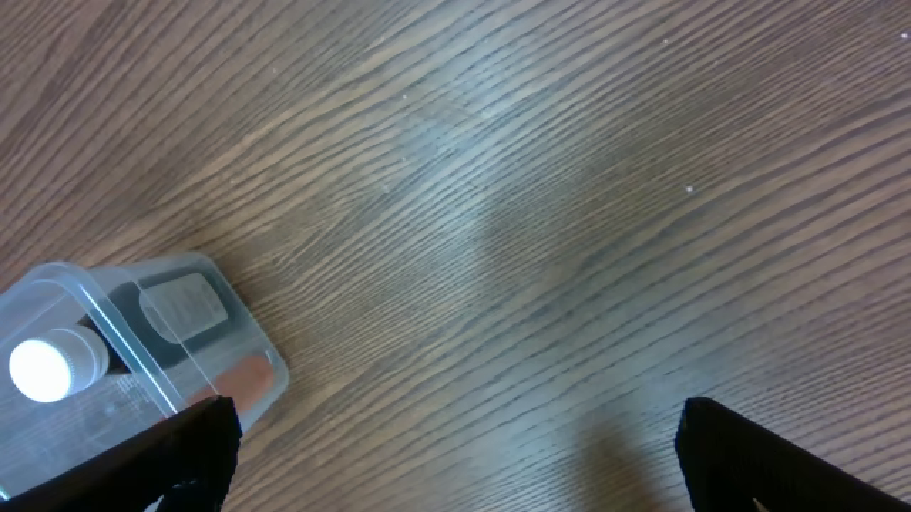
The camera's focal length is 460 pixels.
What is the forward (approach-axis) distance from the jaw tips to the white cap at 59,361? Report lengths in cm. 8.8 cm
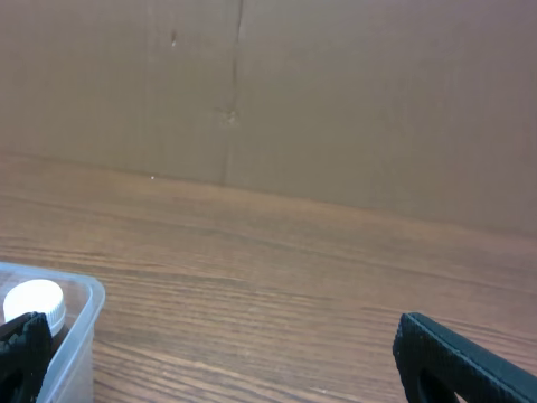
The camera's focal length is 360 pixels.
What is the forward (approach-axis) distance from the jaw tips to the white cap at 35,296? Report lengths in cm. 8.9 cm
